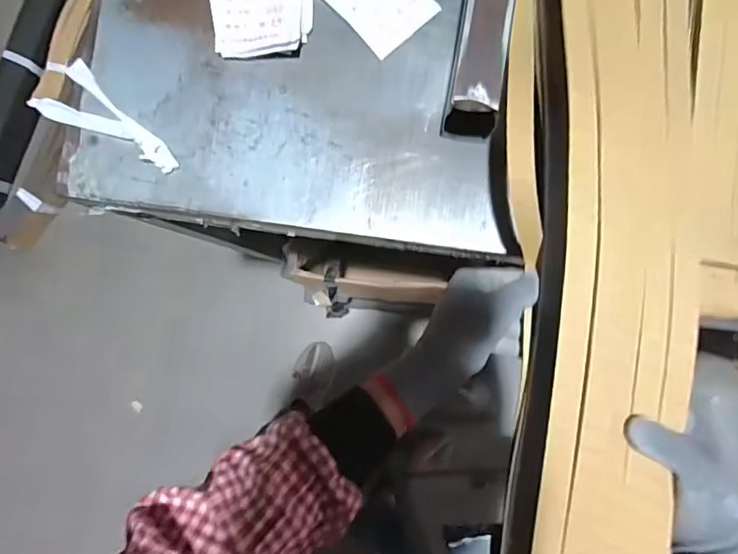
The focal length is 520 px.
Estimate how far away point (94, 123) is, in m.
0.506
